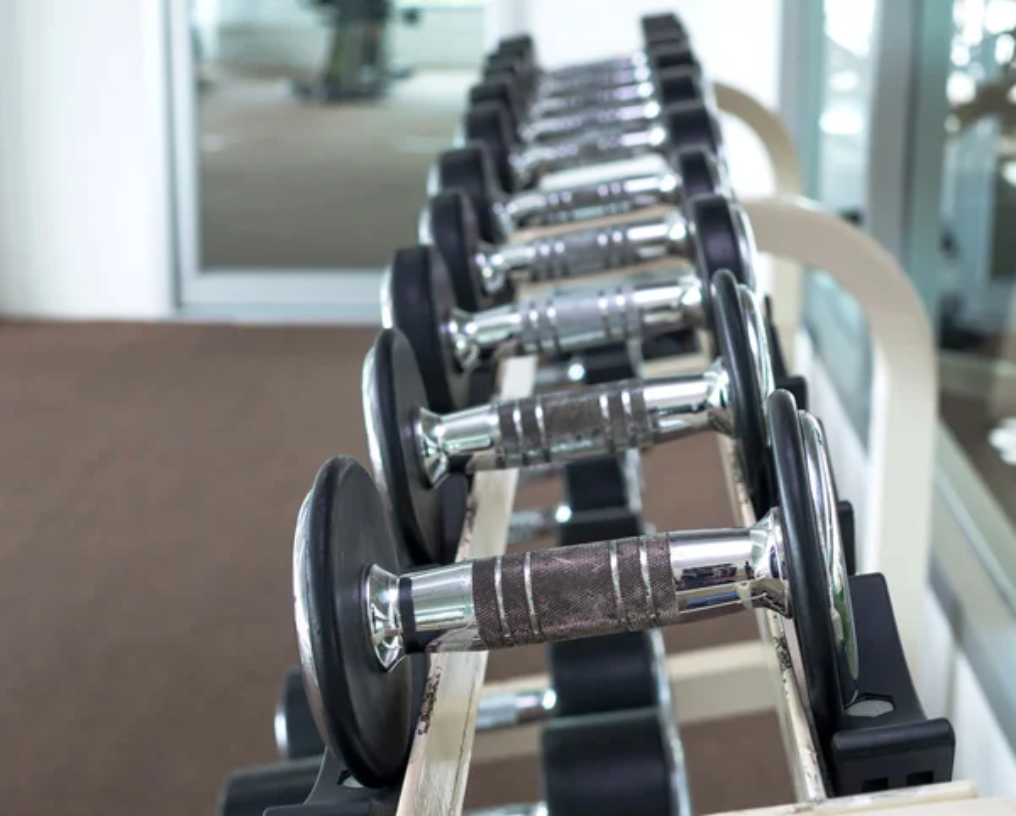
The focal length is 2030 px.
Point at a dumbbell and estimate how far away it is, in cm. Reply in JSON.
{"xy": [557, 595], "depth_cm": 82.9}
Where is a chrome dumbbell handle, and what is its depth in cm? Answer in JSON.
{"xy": [579, 591], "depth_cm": 82.7}
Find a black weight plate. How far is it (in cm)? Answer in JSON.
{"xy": [806, 564], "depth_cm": 77.1}
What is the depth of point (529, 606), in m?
0.83
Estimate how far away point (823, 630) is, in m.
0.78
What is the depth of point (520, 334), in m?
1.10
